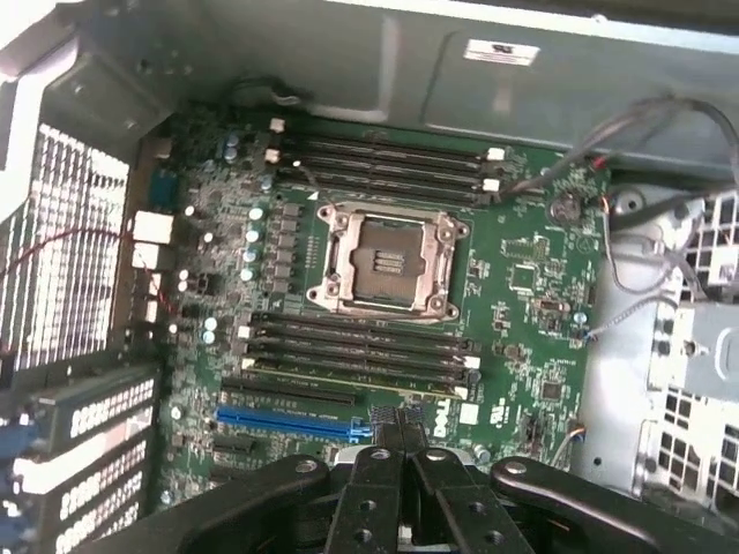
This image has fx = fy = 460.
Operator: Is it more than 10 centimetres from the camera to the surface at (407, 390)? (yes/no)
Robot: Yes.
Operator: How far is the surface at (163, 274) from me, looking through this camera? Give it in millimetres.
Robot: 300
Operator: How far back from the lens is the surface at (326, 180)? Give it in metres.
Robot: 0.307
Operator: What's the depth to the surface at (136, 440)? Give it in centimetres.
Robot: 28.6
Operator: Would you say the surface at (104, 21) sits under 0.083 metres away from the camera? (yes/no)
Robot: No.
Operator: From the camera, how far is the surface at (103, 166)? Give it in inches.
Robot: 9.8
